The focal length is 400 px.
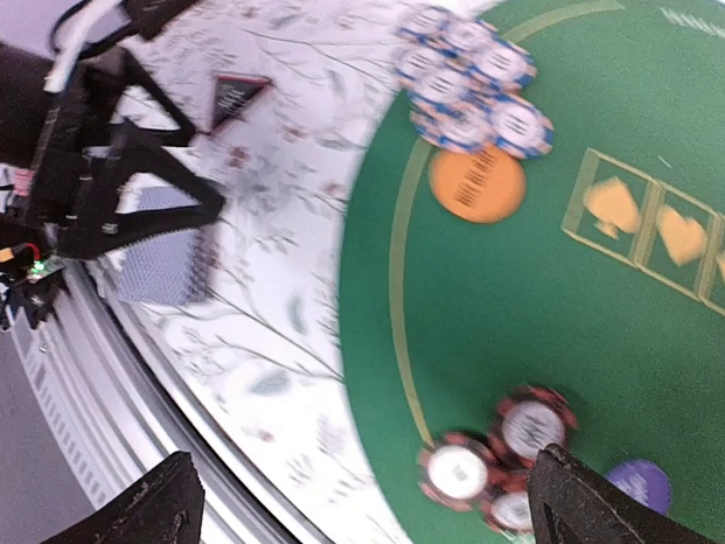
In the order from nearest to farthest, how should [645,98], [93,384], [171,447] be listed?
[645,98], [171,447], [93,384]

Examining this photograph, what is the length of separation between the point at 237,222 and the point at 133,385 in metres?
0.147

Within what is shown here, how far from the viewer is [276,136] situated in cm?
26.2

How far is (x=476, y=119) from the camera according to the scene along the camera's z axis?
8.40 inches

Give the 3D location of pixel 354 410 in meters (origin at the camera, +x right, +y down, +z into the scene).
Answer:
(-0.004, 0.075, 0.207)

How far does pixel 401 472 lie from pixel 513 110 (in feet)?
0.693

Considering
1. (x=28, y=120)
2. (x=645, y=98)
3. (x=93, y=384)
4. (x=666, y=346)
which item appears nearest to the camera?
(x=28, y=120)

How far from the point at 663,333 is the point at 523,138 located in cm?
13.3

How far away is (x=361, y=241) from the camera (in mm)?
226

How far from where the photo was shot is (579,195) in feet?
0.640

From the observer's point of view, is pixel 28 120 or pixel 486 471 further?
pixel 486 471

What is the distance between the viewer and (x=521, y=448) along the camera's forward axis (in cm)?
16.3

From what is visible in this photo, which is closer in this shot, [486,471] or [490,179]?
[486,471]

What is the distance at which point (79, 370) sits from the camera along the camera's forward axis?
0.275 m

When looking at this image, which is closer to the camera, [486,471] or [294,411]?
[486,471]

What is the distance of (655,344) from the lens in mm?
168

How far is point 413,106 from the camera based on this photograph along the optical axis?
234 mm

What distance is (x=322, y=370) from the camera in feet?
0.714

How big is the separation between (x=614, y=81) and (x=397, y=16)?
16.3 cm

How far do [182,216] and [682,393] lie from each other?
275mm

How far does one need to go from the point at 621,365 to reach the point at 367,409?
0.138m

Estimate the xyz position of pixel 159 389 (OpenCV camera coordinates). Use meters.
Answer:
(-0.145, 0.084, 0.251)

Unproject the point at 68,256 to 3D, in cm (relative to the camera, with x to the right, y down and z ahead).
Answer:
(-12.8, -0.7, 14.1)
